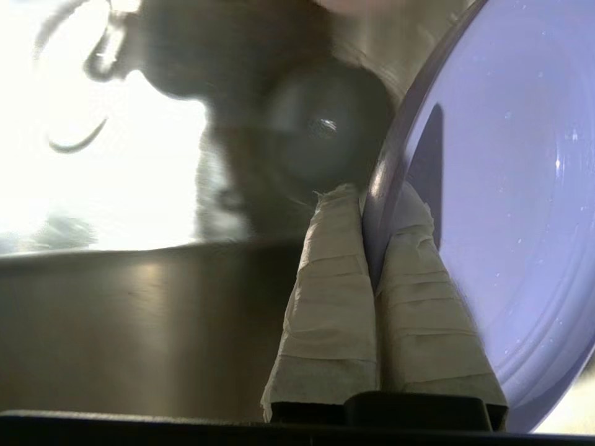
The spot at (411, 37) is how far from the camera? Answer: About 352 mm from the camera.
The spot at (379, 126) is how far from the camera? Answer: About 374 mm from the camera.
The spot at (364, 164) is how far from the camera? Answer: About 379 mm from the camera.
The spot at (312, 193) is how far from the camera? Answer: About 377 mm from the camera.
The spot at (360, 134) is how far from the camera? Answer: About 372 mm from the camera.
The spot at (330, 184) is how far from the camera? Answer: About 378 mm from the camera.
